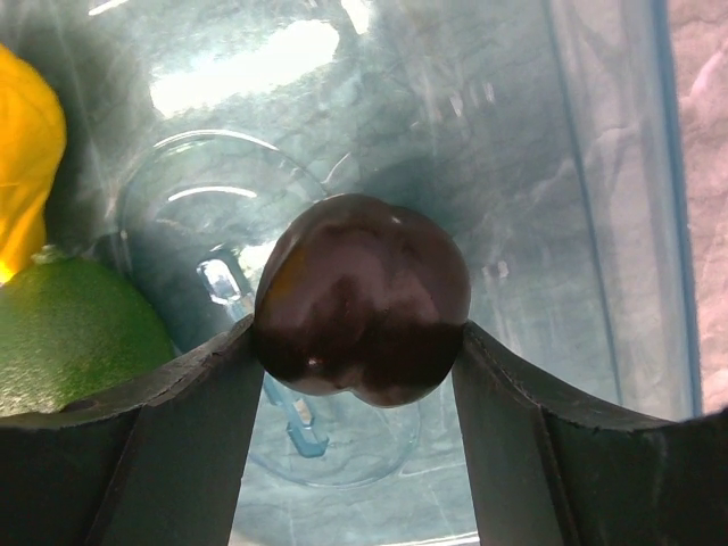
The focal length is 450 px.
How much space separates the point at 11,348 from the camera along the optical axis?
5.51 inches

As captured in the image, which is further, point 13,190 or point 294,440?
point 294,440

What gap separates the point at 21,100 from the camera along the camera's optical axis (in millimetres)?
128

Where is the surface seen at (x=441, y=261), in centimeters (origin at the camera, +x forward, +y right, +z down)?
(12.2, 1.9, -0.3)

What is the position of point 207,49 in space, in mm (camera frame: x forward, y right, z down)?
(143, -53, -71)

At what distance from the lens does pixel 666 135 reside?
13.8 centimetres

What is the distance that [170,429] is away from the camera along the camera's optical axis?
80 mm

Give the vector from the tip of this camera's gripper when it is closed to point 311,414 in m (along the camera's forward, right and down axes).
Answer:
(0.062, -0.024, 0.050)

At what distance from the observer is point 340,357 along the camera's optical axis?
0.115 m

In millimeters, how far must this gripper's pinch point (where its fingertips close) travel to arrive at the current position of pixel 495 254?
57

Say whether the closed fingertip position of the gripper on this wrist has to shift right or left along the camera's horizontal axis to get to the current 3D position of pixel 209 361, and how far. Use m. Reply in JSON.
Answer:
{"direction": "left", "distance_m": 0.032}

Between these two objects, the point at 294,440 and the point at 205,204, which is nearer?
the point at 205,204

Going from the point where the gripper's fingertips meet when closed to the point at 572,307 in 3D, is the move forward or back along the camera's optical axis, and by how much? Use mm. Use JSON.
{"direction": "forward", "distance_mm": 20}

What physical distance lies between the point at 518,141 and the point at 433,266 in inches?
2.23

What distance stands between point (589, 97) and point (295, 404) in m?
0.172

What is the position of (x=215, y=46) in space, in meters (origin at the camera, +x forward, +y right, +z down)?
(0.142, -0.050, -0.072)

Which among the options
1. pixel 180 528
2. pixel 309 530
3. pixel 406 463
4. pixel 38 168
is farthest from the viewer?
pixel 309 530

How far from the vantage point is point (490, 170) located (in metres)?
0.149

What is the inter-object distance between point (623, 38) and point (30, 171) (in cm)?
18.2

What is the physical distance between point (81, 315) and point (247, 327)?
60 millimetres

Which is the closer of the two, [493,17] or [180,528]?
[180,528]

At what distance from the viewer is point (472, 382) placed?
0.114 m

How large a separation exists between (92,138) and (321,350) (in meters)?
0.122

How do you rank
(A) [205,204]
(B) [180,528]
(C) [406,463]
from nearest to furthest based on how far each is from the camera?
(B) [180,528], (A) [205,204], (C) [406,463]

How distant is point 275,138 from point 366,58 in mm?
40

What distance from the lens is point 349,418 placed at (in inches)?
8.24

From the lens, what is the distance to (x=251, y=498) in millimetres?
247
